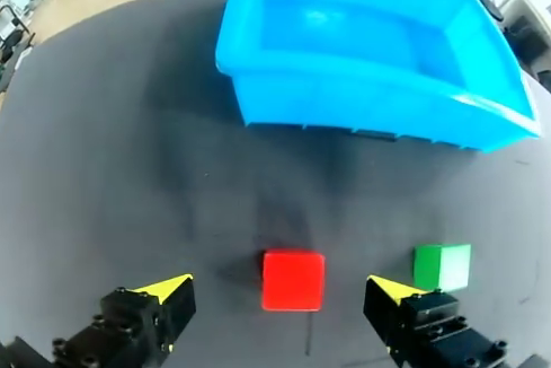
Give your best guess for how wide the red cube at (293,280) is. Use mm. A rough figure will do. 30 mm
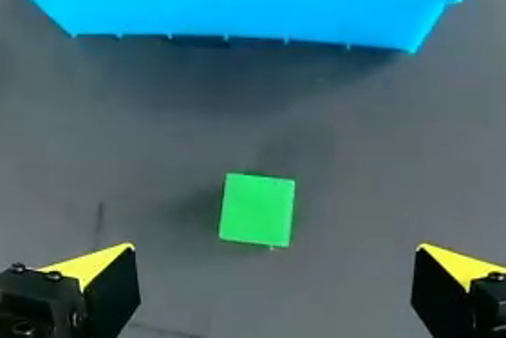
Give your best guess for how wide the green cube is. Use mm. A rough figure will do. 30 mm
